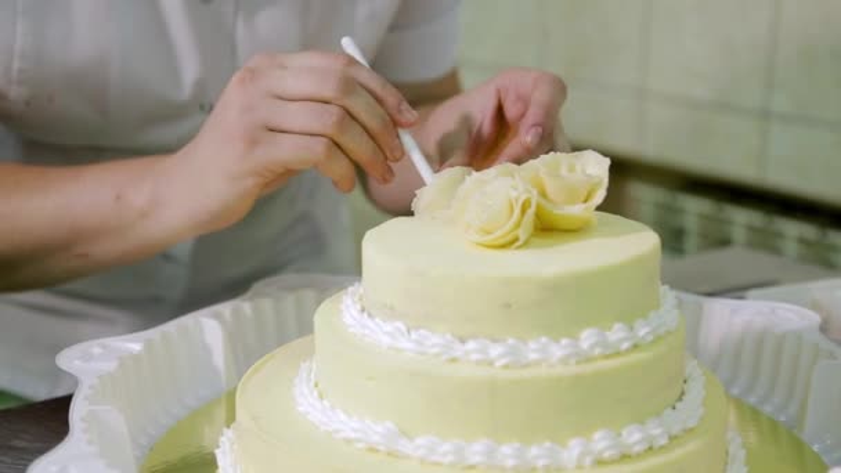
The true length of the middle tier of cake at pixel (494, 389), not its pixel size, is 21.4 cm.
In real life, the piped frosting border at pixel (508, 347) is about 19.2 cm long.
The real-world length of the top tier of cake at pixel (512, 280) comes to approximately 17.7 cm.
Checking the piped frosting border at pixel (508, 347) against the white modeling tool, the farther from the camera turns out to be the white modeling tool.
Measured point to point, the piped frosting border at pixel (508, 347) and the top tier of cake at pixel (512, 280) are 4.0 cm apart.
